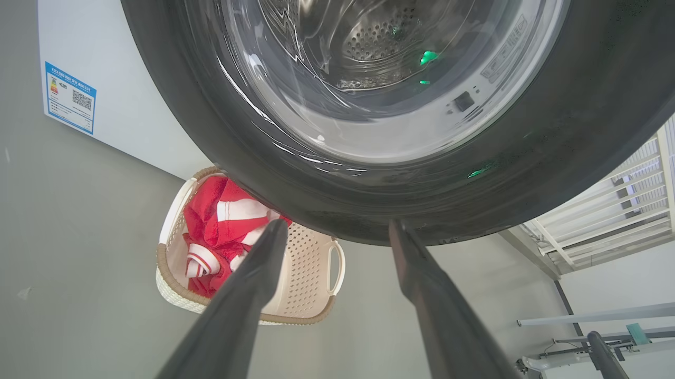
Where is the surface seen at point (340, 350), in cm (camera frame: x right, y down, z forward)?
(0.4, 37.0, 61.9)

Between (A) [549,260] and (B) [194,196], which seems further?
(A) [549,260]

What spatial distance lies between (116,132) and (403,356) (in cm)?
89.8

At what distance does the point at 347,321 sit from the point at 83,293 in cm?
54.6

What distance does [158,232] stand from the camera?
43.7cm

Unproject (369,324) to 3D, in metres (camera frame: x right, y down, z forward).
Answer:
(0.090, 0.359, 0.732)

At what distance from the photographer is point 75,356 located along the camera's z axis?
30.6cm

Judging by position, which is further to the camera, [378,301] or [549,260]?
[549,260]

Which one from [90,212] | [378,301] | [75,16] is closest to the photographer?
[75,16]

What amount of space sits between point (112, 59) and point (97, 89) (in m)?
0.062

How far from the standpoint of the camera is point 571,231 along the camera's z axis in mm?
1682

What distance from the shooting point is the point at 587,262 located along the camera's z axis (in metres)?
1.794

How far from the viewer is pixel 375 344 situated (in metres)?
0.716

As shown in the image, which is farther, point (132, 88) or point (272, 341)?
point (272, 341)

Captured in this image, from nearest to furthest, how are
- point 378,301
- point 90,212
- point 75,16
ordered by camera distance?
point 75,16
point 90,212
point 378,301

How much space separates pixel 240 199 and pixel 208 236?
7.6 cm

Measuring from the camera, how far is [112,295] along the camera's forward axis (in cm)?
36.0

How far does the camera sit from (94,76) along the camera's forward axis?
328 millimetres

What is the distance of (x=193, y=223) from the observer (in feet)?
1.332

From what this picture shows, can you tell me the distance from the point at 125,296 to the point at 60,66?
1.098 feet

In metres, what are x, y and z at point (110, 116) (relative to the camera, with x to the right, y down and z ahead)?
(-0.351, -0.129, 0.378)

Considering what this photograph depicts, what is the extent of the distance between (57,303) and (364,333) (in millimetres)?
633

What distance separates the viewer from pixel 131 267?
1.283 feet
